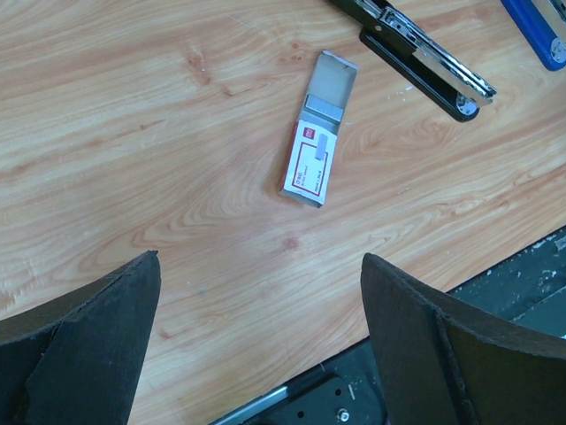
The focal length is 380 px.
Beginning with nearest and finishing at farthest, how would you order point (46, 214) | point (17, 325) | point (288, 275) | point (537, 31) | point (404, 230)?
point (17, 325), point (46, 214), point (288, 275), point (404, 230), point (537, 31)

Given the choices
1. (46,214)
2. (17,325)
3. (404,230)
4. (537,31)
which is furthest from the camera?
(537,31)

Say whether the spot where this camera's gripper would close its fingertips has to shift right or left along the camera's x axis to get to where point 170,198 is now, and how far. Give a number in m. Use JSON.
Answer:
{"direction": "left", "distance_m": 0.083}

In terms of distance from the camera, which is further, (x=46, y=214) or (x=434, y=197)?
(x=434, y=197)

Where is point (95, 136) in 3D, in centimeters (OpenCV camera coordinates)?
(-14.4, -5.8, 28.7)

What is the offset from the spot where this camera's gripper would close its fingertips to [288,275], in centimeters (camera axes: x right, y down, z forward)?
(1.4, 3.8, 19.6)

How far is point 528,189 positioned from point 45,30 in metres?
0.502

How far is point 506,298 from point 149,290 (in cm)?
42.9

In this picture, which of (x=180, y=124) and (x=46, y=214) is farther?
(x=180, y=124)

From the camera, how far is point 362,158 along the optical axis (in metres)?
0.371

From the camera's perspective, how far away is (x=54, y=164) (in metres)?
0.277

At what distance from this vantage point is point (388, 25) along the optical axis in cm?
34.7

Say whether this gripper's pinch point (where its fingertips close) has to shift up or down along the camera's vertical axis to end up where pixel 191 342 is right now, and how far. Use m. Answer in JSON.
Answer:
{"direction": "down", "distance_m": 0.089}

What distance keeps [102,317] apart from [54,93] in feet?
0.829

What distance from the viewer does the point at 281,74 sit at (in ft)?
1.118

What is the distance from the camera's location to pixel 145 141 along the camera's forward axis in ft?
0.984

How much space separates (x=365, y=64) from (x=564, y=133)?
0.278m

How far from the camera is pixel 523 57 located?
1.457 ft

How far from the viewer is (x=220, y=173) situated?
322 mm

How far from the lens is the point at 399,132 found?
0.386 metres

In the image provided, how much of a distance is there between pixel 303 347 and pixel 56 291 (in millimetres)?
213

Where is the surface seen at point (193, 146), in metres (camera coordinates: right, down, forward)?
(-0.075, -0.054, 0.314)

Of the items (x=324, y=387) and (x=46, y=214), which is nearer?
(x=46, y=214)

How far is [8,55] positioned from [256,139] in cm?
19.6

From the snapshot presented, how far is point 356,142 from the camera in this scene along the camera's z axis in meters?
0.368

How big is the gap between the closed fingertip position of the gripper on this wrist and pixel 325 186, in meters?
0.187

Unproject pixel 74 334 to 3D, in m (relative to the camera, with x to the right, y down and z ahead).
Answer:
(-0.044, 0.026, 0.077)
